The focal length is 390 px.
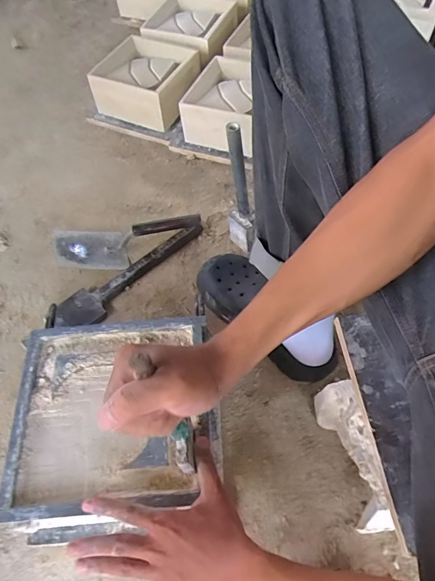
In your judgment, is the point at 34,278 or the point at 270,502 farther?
the point at 34,278

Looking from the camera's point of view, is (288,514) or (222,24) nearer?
(288,514)

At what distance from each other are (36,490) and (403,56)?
0.569m

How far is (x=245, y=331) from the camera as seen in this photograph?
1.007 feet

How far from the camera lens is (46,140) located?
0.963 m

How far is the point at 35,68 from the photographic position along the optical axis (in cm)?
106.9

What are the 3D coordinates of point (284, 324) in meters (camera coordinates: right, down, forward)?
(0.054, 0.028, 0.314)

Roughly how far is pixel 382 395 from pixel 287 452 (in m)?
0.194

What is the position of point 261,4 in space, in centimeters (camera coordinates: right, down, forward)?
(4.4, -28.4, 39.0)

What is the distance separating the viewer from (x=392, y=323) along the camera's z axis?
354 millimetres

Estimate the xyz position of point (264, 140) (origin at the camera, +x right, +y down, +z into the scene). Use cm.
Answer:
(5.7, -18.1, 47.5)

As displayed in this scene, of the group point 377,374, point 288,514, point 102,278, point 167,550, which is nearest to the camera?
point 167,550

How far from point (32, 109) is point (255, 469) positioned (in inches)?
38.92

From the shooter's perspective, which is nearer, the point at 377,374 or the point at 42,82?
the point at 377,374

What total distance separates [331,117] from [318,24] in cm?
8.2

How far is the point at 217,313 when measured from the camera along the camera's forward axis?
2.147ft

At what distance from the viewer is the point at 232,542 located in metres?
0.343

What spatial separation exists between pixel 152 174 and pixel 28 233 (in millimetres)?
299

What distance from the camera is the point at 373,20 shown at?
1.172ft

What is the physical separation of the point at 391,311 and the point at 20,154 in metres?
0.925

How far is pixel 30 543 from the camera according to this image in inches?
19.42

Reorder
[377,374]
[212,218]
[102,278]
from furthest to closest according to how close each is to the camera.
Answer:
[212,218], [102,278], [377,374]

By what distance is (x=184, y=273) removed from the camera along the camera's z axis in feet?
2.433
